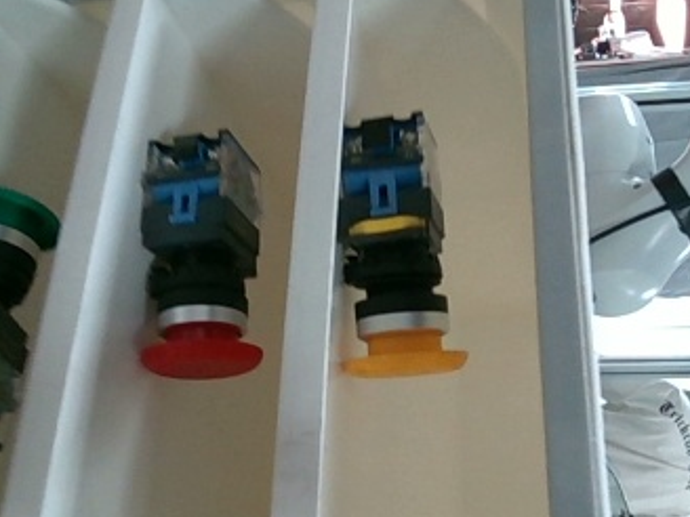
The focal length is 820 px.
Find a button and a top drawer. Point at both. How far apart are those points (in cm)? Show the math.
Button: at (396, 263), depth ≈ 23.2 cm
Top drawer: at (537, 284), depth ≈ 19.3 cm
Gap in the image plane ≈ 3.3 cm
Depth gap = 23.2 - 19.3 = 3.9 cm
Total distance = √(gap in the image plane² + depth gap²) = √(3.3² + 3.9²) = 5.1 cm
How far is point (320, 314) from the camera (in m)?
0.209
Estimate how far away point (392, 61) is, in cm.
28.0
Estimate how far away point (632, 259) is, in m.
0.753
